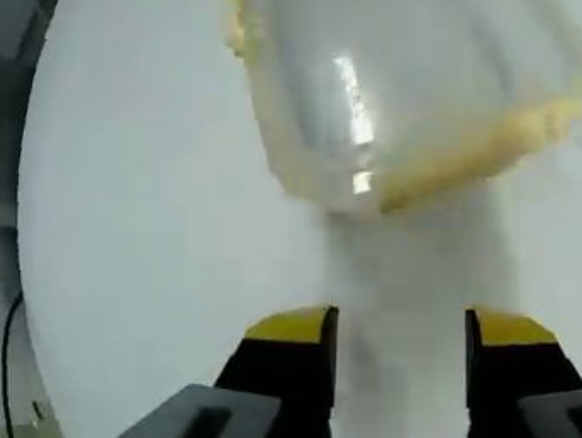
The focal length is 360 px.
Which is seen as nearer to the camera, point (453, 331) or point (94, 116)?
point (453, 331)

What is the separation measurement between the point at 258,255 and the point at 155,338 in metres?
0.086

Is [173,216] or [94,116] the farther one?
[94,116]

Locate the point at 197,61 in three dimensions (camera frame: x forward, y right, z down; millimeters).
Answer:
(210, -65, -95)

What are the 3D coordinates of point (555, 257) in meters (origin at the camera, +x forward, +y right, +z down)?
(0.132, 0.118, 0.023)

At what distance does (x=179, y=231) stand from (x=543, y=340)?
17.7 cm

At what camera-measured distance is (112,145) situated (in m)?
0.223

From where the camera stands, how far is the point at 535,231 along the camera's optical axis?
137mm

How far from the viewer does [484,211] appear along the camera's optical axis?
0.480 ft

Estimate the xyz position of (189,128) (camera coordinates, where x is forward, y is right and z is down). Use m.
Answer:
(0.203, -0.062, -0.050)

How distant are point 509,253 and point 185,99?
0.652 ft

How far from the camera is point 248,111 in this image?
19.2cm

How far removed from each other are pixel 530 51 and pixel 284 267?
173mm

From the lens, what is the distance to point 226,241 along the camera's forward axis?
18.5 centimetres

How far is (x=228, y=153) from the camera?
192 millimetres

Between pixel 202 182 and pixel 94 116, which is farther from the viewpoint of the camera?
pixel 94 116

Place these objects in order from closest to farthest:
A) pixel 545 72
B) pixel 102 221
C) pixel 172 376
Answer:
pixel 545 72 → pixel 172 376 → pixel 102 221

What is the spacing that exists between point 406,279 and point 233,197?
0.095 metres

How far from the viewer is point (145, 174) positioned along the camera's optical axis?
0.687 ft

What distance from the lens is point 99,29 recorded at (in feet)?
0.847

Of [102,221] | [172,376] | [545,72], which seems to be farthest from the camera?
[102,221]

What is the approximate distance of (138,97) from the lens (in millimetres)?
222

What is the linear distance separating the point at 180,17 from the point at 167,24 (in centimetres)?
1.2
